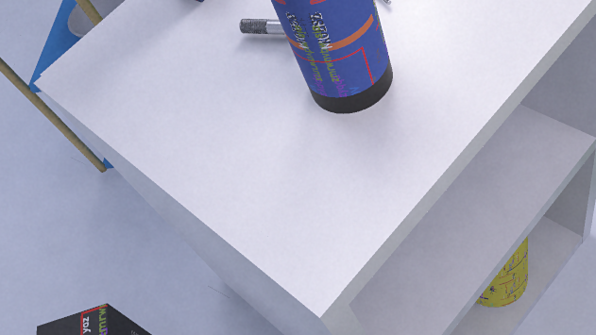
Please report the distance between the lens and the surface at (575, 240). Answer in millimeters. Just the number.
629
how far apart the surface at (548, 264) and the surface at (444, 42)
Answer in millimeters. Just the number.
348
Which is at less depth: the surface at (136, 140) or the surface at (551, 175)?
surface at (136, 140)
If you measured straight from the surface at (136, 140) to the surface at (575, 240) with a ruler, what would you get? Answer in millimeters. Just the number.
456
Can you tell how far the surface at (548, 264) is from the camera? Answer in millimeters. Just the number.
624
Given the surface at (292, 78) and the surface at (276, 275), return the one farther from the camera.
surface at (292, 78)
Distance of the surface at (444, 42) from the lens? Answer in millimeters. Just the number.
370
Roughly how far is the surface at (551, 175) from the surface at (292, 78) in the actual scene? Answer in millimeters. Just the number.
233
